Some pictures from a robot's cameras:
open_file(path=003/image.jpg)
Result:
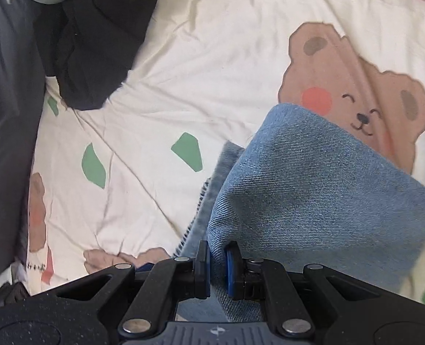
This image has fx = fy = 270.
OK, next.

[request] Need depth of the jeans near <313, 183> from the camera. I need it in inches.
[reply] The jeans near <313, 183> sits about 5.1 in away.
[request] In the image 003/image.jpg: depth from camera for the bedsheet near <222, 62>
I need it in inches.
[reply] Depth: 14.0 in.
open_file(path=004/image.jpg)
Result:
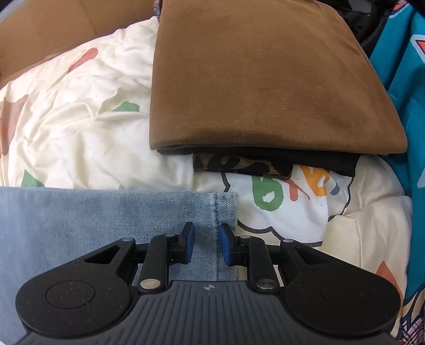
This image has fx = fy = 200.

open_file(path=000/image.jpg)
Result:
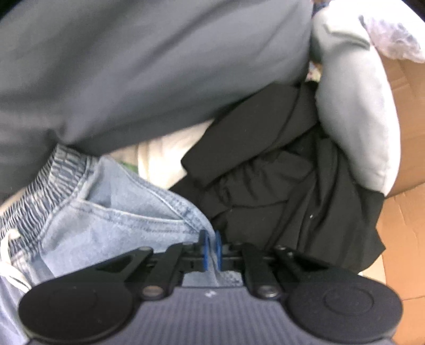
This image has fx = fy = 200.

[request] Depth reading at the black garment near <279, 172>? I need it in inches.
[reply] Approximately 6.9 in.
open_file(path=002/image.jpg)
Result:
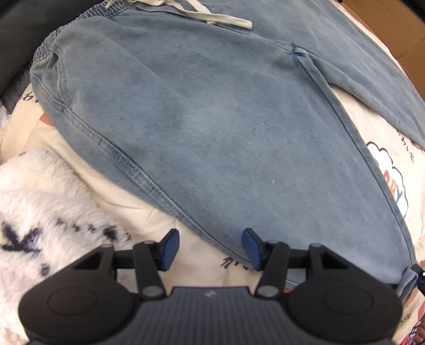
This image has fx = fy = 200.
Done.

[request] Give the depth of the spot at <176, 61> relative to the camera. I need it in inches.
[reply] It's roughly 7.0 in from the lens.
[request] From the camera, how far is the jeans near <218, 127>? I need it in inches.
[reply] The jeans near <218, 127> sits about 7.2 in away.
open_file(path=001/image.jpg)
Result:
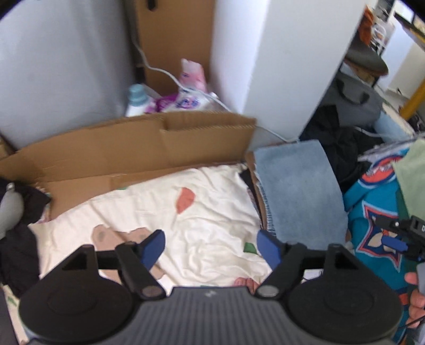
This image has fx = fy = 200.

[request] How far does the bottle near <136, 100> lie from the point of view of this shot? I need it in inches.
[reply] Looks like 17.7 in.
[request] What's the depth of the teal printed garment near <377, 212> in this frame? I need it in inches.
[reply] It's 13.7 in away.
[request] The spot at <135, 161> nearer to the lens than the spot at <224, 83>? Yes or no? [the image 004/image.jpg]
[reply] No.
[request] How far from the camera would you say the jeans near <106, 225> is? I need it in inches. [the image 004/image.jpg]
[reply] Estimated at 6.2 in.
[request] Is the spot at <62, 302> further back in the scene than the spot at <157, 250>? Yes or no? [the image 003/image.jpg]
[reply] No.
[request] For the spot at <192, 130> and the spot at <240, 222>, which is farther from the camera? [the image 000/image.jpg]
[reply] The spot at <192, 130> is the farther one.
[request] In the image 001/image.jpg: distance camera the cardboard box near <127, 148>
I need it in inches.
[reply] The cardboard box near <127, 148> sits about 18.8 in away.
